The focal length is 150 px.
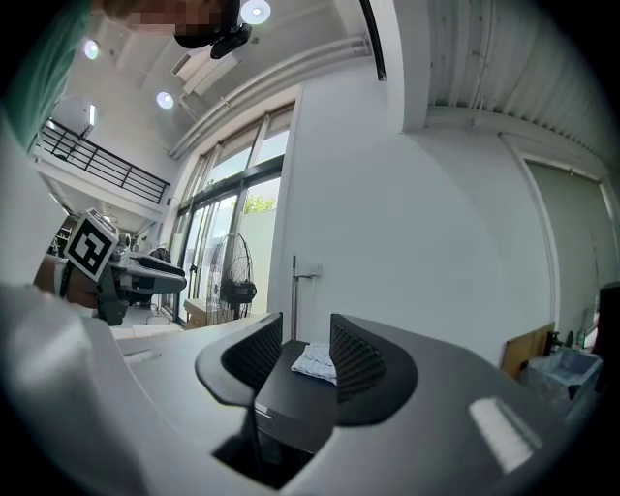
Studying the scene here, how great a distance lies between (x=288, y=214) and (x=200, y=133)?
4223 millimetres

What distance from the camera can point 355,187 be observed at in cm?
100.6

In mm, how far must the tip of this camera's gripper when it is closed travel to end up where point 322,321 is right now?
898

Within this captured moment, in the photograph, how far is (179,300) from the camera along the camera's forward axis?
86.82 inches

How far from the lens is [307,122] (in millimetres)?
1426

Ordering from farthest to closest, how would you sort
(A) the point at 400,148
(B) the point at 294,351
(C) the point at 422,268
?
1. (A) the point at 400,148
2. (C) the point at 422,268
3. (B) the point at 294,351

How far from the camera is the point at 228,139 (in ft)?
10.010

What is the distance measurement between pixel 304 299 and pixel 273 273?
31.4 cm

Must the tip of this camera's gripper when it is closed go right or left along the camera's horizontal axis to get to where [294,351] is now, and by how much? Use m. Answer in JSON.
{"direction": "left", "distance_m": 0.049}

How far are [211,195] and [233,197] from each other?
2.174 ft

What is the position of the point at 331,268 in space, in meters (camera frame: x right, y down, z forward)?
(0.161, 0.171, 0.938)

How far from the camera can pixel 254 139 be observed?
2404 mm

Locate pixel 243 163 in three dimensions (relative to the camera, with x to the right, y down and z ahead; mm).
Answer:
(-1111, -1392, 2271)

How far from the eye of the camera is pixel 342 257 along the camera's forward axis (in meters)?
0.929

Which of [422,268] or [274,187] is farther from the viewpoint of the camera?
[274,187]

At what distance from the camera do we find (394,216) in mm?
848

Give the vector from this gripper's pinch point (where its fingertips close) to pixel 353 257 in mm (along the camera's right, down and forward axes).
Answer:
(297, 39, 793)

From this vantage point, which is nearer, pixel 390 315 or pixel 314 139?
pixel 390 315

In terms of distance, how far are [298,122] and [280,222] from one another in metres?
1.330

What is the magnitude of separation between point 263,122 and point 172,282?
3334mm

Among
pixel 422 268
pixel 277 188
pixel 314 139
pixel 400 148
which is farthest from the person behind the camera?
pixel 277 188

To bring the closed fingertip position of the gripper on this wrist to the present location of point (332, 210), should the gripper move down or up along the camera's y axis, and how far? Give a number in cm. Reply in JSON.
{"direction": "up", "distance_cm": 28.4}

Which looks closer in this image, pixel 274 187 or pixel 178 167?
pixel 274 187

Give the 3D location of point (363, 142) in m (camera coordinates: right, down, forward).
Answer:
(0.482, -0.850, 1.063)

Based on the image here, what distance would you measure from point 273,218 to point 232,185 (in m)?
1.126

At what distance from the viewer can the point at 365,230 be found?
0.907 meters

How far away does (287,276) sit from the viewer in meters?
1.053
